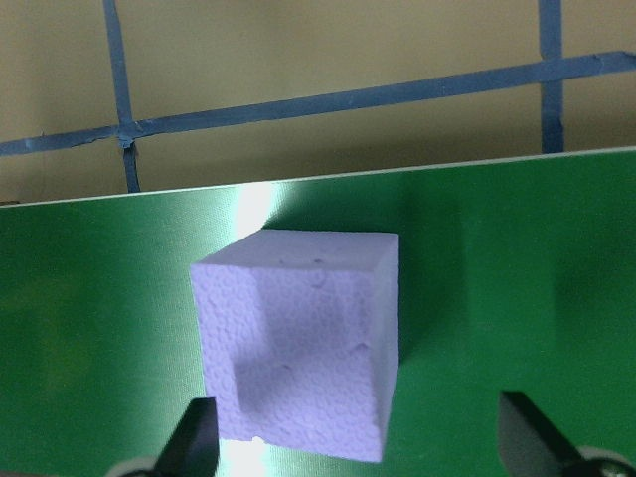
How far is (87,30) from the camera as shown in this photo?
0.278 metres

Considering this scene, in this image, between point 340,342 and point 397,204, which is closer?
point 340,342

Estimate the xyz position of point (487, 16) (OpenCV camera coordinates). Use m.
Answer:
(0.080, -0.107, 0.222)

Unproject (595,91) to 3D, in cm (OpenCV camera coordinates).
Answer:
(12.9, -6.9, 21.6)

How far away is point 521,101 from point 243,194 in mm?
143

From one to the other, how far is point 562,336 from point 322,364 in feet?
0.308

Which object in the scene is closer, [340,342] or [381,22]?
[340,342]

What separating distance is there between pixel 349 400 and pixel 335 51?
0.589 ft

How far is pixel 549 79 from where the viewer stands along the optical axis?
0.721 ft

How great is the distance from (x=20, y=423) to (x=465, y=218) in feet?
0.826

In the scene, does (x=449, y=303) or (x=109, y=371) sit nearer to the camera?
(x=449, y=303)

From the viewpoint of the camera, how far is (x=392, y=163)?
245mm

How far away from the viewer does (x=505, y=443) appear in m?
0.141

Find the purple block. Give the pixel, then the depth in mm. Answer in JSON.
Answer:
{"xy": [304, 338], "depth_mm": 145}

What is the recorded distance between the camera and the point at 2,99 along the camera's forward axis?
0.989 ft

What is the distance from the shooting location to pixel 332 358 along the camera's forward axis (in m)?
0.144

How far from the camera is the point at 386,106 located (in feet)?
0.790

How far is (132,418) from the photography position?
0.737 ft
